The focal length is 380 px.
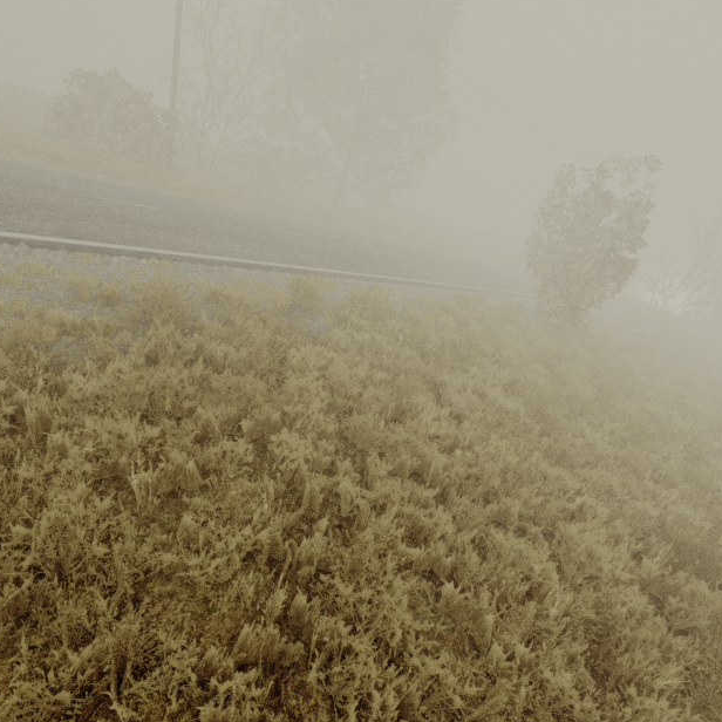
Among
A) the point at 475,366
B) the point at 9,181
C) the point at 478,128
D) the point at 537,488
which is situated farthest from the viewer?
the point at 478,128

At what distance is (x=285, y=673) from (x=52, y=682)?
135cm

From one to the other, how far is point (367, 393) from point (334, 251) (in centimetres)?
925

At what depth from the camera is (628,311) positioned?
98.7ft

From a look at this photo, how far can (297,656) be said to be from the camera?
2.49m

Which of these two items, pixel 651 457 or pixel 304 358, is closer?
pixel 304 358

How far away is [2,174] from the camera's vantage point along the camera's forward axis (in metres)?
9.12

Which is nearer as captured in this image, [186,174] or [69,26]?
[186,174]

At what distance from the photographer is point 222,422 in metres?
4.30

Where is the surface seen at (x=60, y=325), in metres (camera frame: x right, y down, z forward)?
(-3.86, -0.46, 4.80)

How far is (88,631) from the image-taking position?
2252 millimetres

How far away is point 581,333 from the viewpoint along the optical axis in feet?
45.9

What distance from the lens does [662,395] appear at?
9568 mm

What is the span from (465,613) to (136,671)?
2459 millimetres

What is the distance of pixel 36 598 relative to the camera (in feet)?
7.84

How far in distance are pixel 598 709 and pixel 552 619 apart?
0.61m

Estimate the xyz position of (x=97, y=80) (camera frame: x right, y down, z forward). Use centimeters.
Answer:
(-1145, -1223, 1614)

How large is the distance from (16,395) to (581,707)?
17.4ft

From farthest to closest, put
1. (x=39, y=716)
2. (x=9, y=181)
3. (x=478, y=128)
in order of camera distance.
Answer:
(x=478, y=128) > (x=9, y=181) > (x=39, y=716)

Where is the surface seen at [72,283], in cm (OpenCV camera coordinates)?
(-461, -125, 595)

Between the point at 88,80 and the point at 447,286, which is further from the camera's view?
the point at 88,80

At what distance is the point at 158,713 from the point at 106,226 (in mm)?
9006
